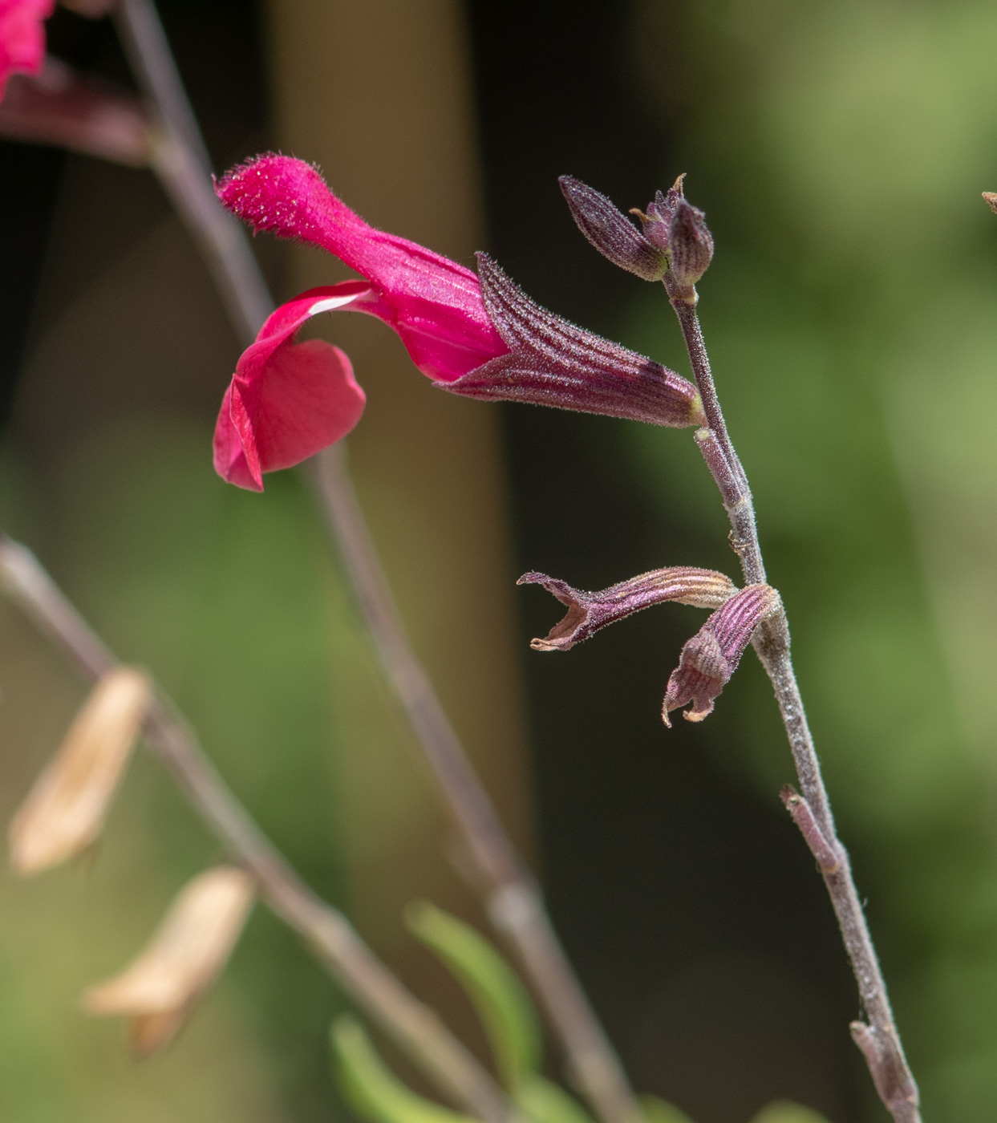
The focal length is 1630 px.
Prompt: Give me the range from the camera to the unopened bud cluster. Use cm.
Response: 6.6 centimeters

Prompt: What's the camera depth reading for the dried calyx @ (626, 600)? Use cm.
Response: 6.5 centimeters

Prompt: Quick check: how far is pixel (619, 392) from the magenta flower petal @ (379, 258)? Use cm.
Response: 1.4 centimeters

